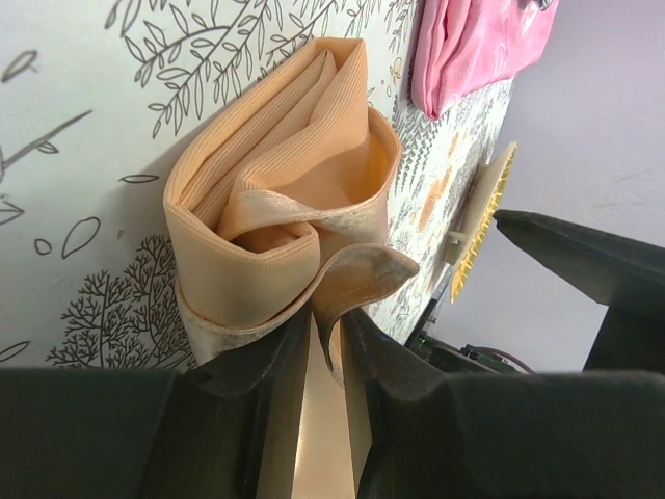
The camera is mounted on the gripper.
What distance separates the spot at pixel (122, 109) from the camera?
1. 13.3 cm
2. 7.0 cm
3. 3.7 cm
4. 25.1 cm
2
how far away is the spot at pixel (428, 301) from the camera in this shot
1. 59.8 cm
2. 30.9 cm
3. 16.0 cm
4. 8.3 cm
1
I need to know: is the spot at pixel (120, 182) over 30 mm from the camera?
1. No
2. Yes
2
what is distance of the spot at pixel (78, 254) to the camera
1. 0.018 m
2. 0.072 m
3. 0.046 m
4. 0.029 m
2
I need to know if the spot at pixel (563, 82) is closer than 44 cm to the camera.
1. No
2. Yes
1
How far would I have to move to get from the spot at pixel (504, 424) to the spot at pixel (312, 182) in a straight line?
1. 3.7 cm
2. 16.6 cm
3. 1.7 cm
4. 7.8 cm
4
